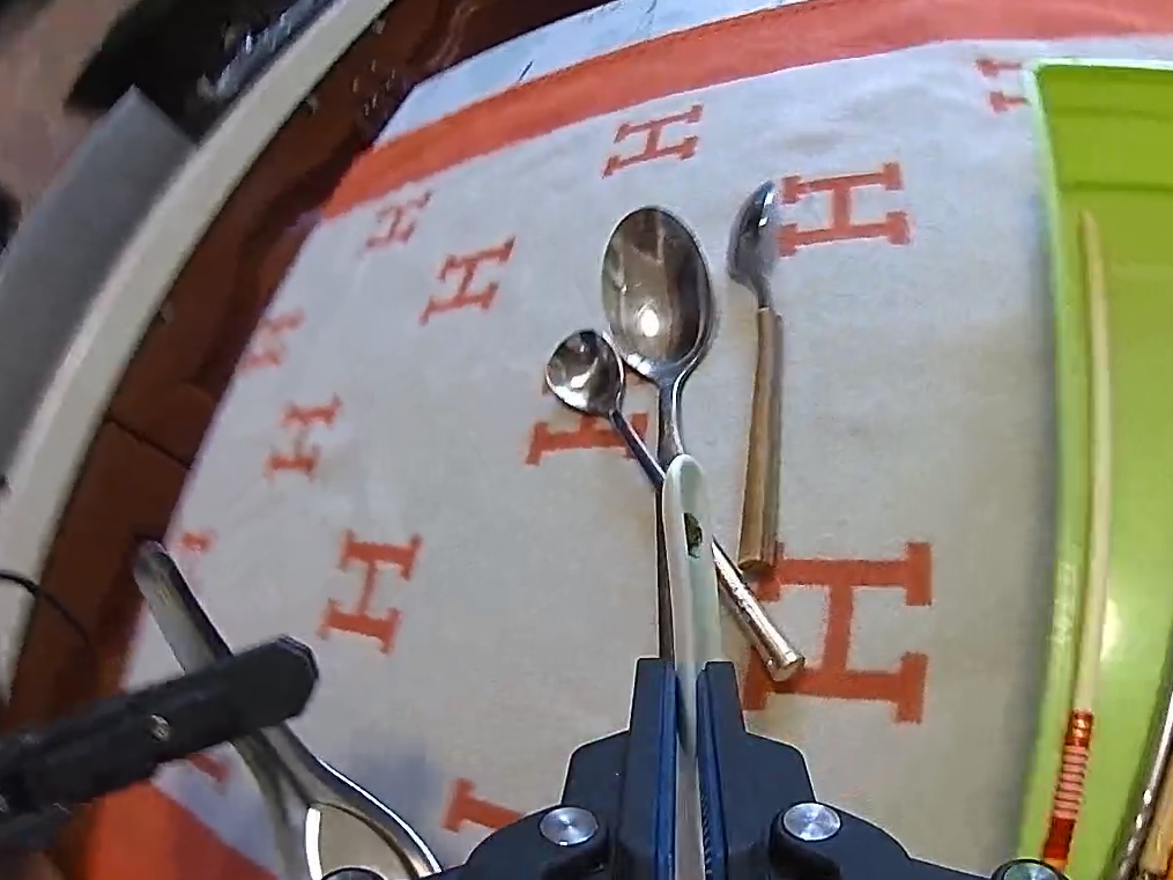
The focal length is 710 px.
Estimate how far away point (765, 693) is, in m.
0.172
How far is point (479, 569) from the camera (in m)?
0.229
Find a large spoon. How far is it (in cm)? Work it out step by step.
Position in the image: (656, 283)
Edges: (615, 346), (714, 321)
Apparent span = sqrt((714 - 615)^2 + (346 - 321)^2) = 102 px
True span ≈ 3.3 cm
Depth = focal length * true span / apparent span = 710 * 3.3 / 102 = 23.0 cm
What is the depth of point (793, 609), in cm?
17.9
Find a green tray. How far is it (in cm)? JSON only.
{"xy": [1144, 148], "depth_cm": 16.8}
